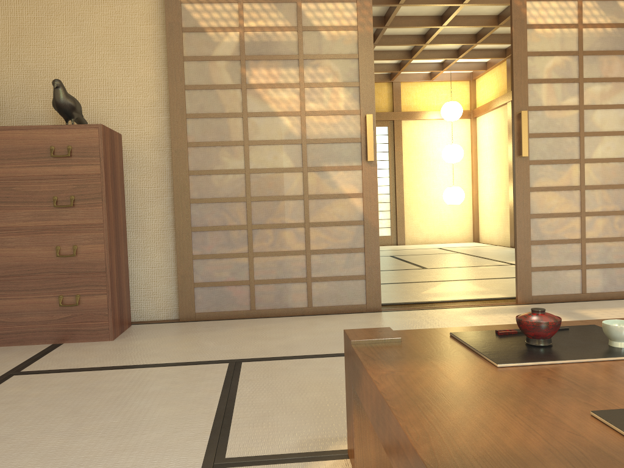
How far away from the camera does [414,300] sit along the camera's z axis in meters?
3.91

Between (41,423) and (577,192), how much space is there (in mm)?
3412

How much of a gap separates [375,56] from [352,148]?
16.6ft

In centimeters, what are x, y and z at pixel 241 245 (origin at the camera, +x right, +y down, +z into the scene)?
(-46, 8, 350)

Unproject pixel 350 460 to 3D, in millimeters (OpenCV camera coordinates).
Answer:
(103, 613, 1459)

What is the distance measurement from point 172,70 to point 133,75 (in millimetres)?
290

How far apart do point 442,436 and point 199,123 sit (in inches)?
117

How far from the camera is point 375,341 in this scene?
4.47 ft

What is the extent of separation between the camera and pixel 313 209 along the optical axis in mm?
3531

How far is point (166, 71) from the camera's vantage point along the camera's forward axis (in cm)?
352

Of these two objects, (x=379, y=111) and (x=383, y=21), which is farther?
(x=379, y=111)

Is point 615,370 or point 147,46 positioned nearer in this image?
point 615,370

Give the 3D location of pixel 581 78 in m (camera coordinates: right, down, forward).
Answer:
(1.81, -1.05, 3.63)

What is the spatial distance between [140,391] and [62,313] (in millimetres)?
1117

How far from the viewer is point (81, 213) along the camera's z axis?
2944 millimetres

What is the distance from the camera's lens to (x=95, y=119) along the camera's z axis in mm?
3496

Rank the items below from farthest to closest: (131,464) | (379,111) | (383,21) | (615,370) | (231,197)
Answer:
(379,111)
(383,21)
(231,197)
(131,464)
(615,370)

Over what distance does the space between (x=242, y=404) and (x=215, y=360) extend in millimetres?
628

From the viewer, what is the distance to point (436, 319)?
3.24 meters

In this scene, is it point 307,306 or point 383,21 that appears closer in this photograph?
point 307,306

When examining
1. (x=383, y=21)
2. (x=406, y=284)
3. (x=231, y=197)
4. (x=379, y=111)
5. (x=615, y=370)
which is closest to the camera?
(x=615, y=370)

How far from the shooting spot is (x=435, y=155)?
970 centimetres

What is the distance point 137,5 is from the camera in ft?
11.4
